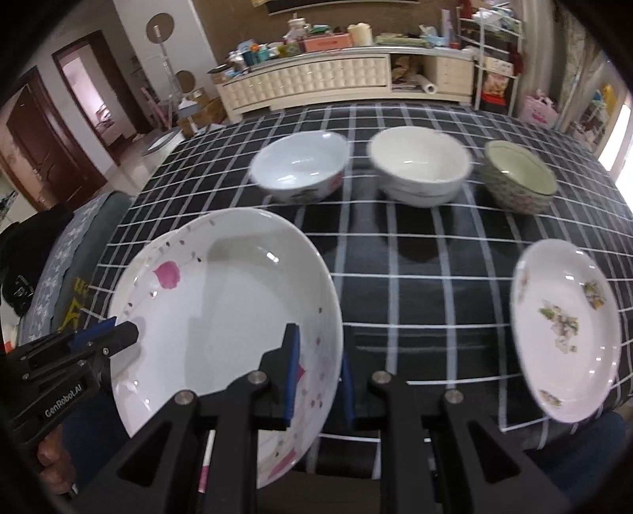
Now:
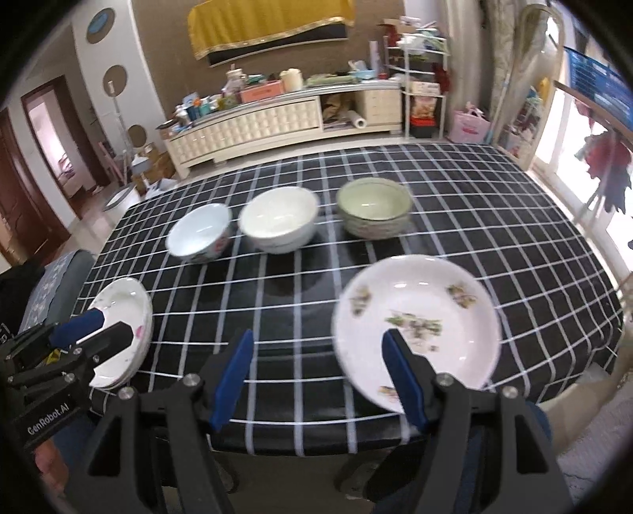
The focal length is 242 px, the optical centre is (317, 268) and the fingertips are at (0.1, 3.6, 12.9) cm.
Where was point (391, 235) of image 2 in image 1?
[536, 212]
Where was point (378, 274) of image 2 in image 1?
[539, 255]
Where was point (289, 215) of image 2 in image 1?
[419, 162]
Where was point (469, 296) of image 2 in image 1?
[599, 297]
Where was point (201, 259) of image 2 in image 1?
[303, 199]
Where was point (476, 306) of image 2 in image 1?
[605, 308]
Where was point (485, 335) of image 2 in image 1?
[610, 340]
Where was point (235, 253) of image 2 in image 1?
[347, 197]
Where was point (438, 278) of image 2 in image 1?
[580, 273]
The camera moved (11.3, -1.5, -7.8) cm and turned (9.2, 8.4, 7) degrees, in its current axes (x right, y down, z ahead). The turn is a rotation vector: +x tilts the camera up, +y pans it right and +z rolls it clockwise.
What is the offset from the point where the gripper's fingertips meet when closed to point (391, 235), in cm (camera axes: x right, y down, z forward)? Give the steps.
Match in image 1: (536, 212)
Lens distortion: too large to triangulate
Estimated depth ≈ 30.2 cm
Right of the camera ≈ 9.6 cm
Down from the camera ≈ -4.3 cm
Offset = (right, down, depth) - fingertips = (9.6, -4.3, 30.2) - (0.1, 3.6, 12.9) = (9.5, -7.9, 17.3) cm
If I closed now, would that point be between the fingertips? no
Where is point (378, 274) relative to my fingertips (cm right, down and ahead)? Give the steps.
Match in image 1: (539, 255)
Lens distortion: too large to triangulate
Estimated depth ≈ 26.3 cm
Right of the camera ≈ 6.8 cm
Down from the camera ≈ 0.6 cm
Offset = (right, down, depth) - fingertips = (6.8, 0.6, 26.3) - (0.1, 3.6, 12.9) = (6.7, -3.0, 13.4) cm
If I closed now, would that point be between the fingertips? no
